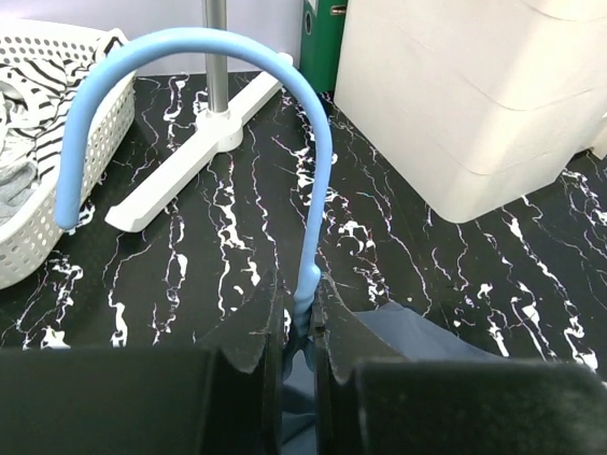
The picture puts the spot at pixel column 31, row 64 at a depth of 504 mm.
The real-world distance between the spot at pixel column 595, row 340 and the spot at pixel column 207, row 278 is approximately 378 mm.
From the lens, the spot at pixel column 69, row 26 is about 516 mm away.
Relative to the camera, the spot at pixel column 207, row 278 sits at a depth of 409 mm.
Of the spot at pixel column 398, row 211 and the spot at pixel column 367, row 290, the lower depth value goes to the spot at pixel column 367, row 290.
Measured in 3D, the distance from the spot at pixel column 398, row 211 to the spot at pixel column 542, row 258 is 163 mm.
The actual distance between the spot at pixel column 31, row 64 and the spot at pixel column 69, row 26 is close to 65 mm.
